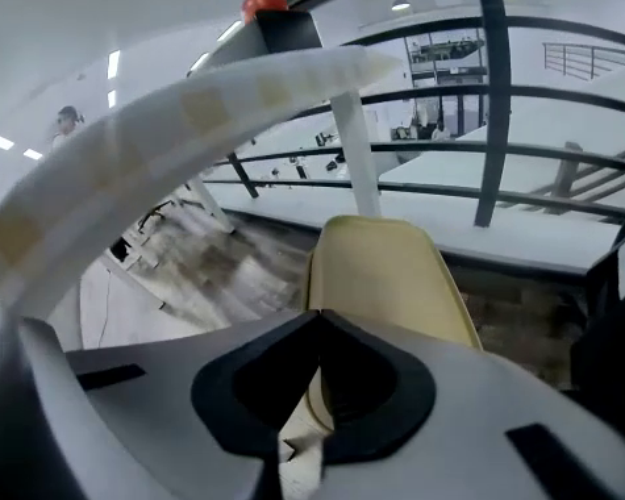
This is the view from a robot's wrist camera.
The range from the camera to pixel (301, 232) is 111.1cm.
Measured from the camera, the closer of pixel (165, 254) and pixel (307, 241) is pixel (307, 241).
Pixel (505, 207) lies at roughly 61.1cm from the camera.
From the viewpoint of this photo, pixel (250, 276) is 101.3cm away.
